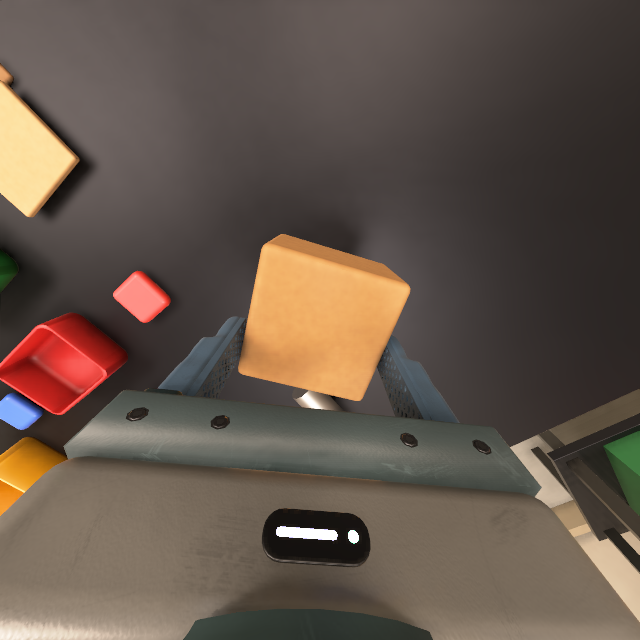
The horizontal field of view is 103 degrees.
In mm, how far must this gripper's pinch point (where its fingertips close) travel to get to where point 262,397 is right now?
169

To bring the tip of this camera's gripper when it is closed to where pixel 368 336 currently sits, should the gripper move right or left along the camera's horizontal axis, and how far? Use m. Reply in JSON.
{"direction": "right", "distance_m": 0.032}

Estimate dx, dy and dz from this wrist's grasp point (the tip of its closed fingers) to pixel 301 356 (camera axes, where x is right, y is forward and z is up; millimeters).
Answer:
(-6, -17, -8)

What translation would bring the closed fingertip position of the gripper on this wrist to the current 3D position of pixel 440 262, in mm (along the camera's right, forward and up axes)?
(117, 74, 66)

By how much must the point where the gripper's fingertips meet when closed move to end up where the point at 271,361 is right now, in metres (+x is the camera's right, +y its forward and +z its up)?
(-0.023, -0.016, -0.011)

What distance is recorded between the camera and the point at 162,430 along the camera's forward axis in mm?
62

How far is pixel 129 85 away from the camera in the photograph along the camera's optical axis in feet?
0.609

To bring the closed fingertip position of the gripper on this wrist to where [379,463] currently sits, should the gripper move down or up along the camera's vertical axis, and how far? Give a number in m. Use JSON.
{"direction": "down", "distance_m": 0.022}

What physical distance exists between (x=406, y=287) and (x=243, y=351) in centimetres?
9.6

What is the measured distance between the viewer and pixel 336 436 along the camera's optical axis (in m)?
0.067

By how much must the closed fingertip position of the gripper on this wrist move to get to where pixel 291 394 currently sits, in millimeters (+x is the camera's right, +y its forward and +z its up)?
(-29, 134, -74)

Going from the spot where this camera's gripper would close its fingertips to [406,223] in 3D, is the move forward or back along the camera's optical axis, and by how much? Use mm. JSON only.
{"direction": "forward", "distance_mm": 61}

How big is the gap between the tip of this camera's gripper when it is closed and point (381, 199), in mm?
139

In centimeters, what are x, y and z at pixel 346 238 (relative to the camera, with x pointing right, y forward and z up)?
(2.4, 22.9, 7.3)

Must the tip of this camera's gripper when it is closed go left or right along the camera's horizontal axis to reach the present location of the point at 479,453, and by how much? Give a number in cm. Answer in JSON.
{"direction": "right", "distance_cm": 4.7}

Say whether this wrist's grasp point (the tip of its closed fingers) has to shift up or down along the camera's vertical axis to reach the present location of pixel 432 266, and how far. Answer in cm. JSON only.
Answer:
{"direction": "up", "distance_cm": 6.3}

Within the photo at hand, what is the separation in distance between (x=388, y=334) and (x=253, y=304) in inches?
2.96

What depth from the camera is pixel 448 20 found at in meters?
0.173

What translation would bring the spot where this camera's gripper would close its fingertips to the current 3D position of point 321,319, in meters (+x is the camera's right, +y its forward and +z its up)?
(0.005, -0.026, 0.013)

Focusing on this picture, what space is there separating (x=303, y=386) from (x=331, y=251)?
0.282 feet
